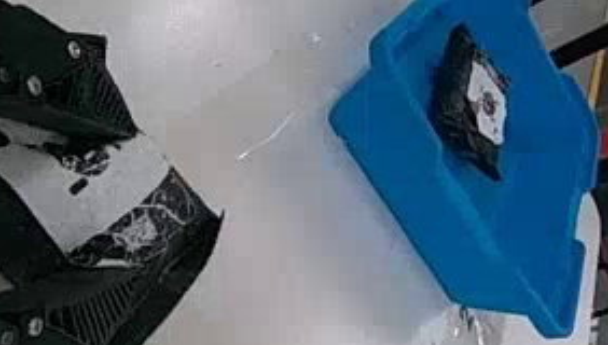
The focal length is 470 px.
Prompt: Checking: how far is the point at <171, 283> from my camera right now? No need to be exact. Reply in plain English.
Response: The distance from the camera to the point at <171, 283> is 19 centimeters.

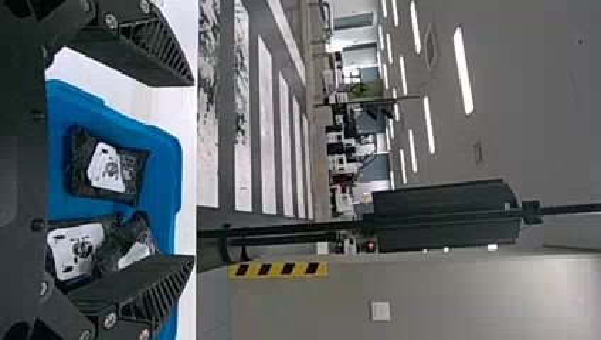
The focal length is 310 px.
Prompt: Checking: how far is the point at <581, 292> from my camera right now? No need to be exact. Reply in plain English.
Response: The distance from the camera to the point at <581, 292> is 200 centimeters.

